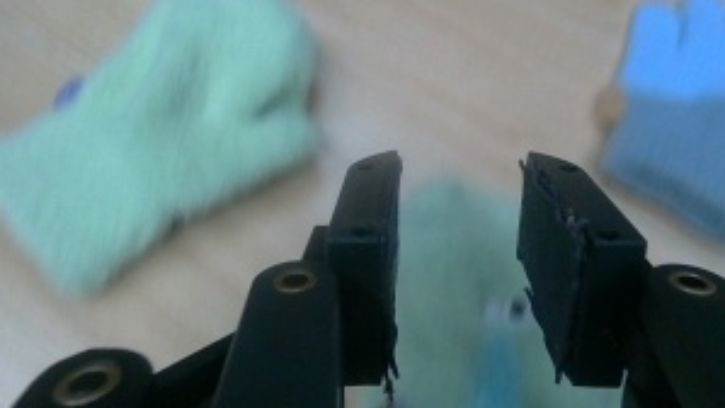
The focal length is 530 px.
Q: How long is the green mitten near (183, 122) in actual size? Tell me briefly.
A: My estimate is 105 mm.
